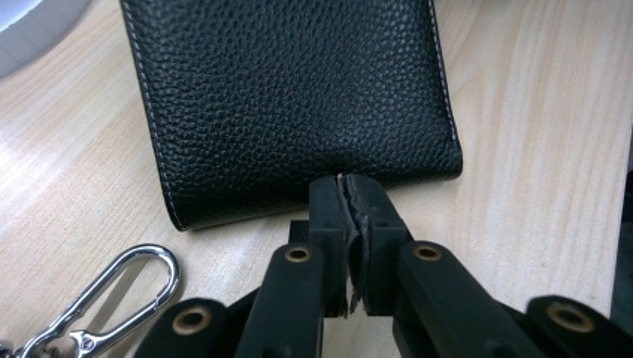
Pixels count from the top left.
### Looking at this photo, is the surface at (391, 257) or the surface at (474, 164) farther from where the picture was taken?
the surface at (474, 164)

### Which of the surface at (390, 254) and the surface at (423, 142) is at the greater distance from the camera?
the surface at (423, 142)

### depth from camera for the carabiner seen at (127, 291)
about 0.103 m

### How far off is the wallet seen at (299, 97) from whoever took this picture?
about 0.107 m

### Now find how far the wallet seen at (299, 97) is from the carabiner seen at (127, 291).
about 0.084 m

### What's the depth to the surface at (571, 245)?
about 0.107 m

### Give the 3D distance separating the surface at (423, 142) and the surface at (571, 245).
about 0.059 m

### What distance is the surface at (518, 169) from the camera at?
about 0.119 m

